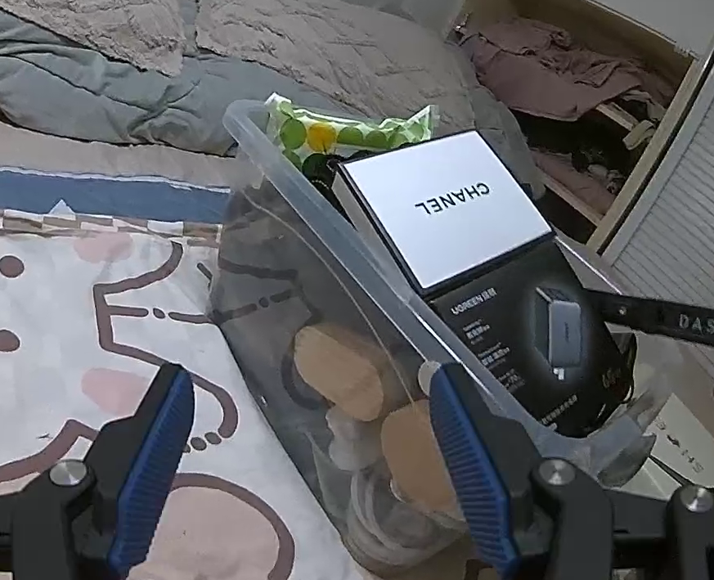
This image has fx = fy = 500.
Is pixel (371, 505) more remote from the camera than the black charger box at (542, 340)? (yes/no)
Yes
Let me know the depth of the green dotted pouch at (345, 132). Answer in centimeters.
Approximately 40.4 cm
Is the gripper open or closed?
It is open.
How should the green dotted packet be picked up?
Grip it gently, because it looks soft and could be squashed or torn.
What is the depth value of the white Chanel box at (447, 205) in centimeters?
Approximately 29.0 cm
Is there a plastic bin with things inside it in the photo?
Yes, there is a see-through plastic bin holding several things.
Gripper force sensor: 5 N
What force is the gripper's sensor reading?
The gripper's force sensor reads 5 N.
